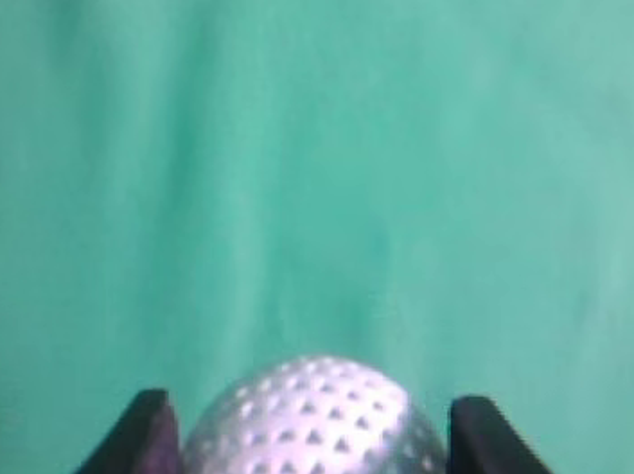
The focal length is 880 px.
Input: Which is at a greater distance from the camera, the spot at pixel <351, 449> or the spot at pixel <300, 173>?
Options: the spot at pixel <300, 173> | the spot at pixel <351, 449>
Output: the spot at pixel <300, 173>
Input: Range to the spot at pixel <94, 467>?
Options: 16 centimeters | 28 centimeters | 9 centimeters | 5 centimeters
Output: 9 centimeters
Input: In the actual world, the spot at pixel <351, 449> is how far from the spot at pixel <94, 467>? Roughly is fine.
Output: 3 centimeters.
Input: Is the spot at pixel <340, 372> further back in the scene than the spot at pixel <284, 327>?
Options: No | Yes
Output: No
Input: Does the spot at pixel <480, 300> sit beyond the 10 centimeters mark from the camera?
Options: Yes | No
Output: Yes
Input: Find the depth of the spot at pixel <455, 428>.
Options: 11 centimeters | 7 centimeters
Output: 11 centimeters
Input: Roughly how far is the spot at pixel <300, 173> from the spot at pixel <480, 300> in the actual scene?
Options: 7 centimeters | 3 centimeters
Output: 7 centimeters
